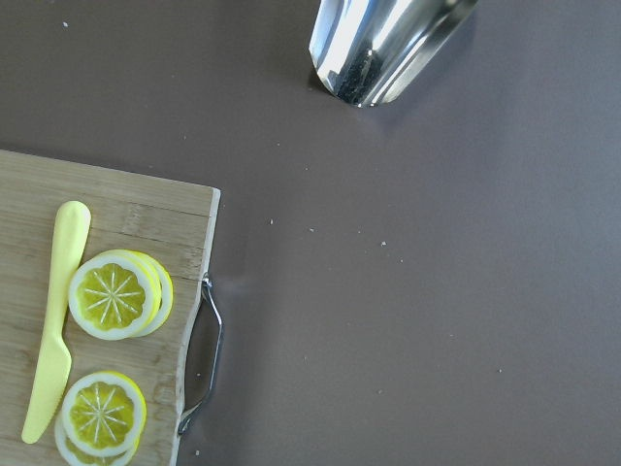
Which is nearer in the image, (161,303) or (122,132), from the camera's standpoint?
(161,303)

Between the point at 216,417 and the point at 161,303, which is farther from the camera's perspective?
the point at 216,417

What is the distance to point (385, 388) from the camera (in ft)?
1.06

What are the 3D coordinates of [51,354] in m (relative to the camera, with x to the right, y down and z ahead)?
(-0.178, 0.085, 0.308)

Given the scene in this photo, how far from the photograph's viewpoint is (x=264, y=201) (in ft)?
1.06

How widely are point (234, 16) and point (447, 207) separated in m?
0.20

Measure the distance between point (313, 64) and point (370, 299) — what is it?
0.17 meters

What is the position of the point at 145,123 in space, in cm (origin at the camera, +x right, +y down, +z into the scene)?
(-12.1, -7.8, 32.5)

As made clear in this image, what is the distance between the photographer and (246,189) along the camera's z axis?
32.4cm

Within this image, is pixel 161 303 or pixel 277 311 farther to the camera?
pixel 277 311

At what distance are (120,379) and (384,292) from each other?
192 mm

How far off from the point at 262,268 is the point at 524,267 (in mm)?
186

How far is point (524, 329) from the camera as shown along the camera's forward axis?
0.32 meters

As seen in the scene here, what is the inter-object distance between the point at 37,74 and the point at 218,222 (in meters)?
0.17

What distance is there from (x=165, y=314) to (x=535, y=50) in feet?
1.03

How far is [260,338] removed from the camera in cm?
32.6

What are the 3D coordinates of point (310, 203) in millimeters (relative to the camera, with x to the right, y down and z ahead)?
(-1, -20, 322)

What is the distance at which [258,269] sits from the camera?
0.33 meters

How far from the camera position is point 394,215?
0.32 meters

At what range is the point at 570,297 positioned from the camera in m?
0.32

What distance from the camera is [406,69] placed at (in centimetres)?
29.6
